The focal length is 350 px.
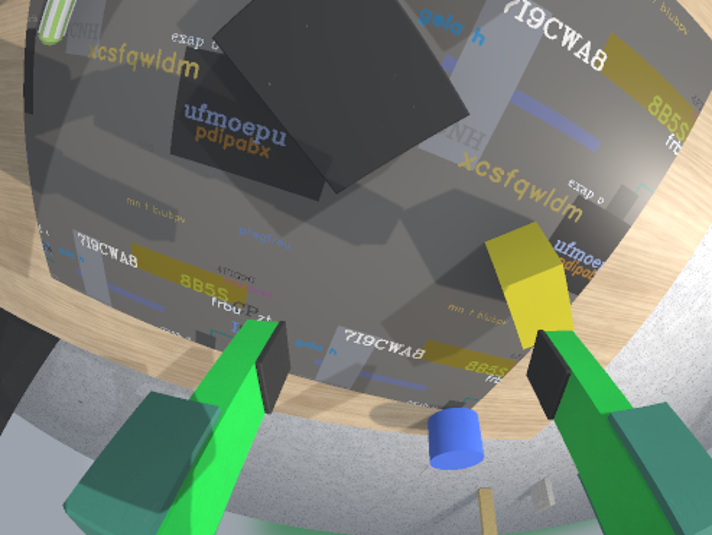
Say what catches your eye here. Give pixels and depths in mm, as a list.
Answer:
- block [532,282]: 132 mm
- box [341,65]: 102 mm
- cylinder [455,438]: 231 mm

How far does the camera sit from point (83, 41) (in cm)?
11.2

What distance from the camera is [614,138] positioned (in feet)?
0.398

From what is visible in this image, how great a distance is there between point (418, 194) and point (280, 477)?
2.546m

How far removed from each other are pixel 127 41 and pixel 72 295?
8.13 inches

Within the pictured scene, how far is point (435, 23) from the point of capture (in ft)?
0.351

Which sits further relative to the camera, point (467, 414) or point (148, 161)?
point (467, 414)

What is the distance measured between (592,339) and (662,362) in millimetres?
1641

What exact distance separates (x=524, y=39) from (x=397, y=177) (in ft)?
0.261

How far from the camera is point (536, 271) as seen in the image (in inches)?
5.12

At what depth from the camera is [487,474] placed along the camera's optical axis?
190.0 cm

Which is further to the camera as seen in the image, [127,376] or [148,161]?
[127,376]

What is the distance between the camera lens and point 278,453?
1.833m

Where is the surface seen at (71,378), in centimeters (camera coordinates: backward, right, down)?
(-173.1, -190.1, 73.5)

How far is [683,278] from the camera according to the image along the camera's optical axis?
0.880m

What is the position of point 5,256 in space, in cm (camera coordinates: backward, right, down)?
(-20.9, -32.4, -0.6)

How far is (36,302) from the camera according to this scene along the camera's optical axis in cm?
23.9
